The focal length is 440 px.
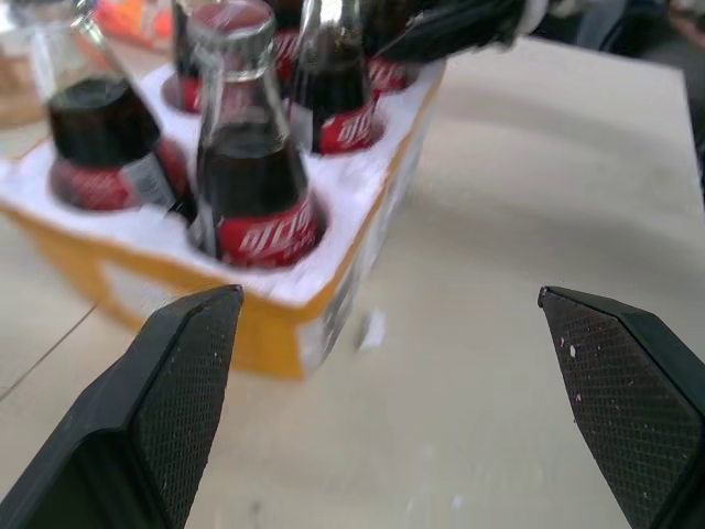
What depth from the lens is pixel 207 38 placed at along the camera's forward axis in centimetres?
14.0

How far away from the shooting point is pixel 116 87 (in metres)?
0.189

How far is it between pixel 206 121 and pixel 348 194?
0.078 m

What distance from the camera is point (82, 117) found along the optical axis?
183 mm

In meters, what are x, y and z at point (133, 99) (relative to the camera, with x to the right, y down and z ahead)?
(-0.099, -0.075, 0.194)

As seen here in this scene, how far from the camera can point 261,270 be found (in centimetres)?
18.9

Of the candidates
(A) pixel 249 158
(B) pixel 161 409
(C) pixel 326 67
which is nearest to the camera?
(B) pixel 161 409

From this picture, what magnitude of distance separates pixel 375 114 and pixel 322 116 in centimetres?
4.5

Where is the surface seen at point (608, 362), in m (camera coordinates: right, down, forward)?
(0.045, 0.017, 0.076)

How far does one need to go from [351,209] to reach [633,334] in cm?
15.2

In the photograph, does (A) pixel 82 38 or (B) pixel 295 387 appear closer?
(A) pixel 82 38

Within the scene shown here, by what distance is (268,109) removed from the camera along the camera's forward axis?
16.4cm

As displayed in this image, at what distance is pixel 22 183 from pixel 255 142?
123mm

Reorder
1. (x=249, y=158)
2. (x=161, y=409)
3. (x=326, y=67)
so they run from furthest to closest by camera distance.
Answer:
1. (x=326, y=67)
2. (x=249, y=158)
3. (x=161, y=409)

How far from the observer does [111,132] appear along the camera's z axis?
0.189 meters

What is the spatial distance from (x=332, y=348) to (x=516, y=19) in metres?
0.222

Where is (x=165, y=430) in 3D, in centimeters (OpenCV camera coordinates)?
(-2.8, 2.4, 6.4)

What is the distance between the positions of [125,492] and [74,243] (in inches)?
7.05

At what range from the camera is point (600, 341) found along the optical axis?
0.078 meters

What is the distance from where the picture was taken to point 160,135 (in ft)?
0.693

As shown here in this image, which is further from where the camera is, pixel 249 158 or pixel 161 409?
pixel 249 158

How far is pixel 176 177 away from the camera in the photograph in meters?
0.219
